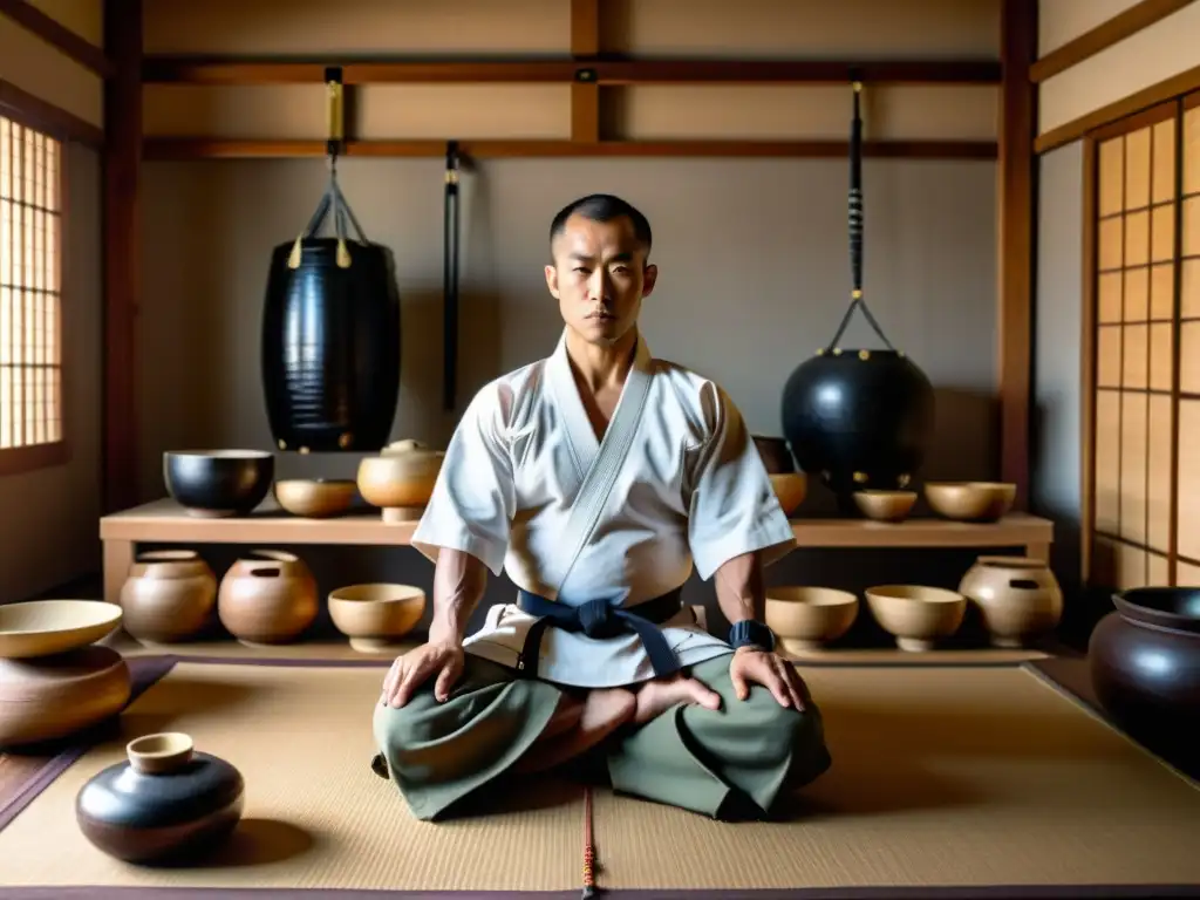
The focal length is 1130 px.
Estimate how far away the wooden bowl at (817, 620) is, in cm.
367.8
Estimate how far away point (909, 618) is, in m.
3.71
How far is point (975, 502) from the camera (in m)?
4.06
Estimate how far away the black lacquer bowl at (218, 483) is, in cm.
394.7
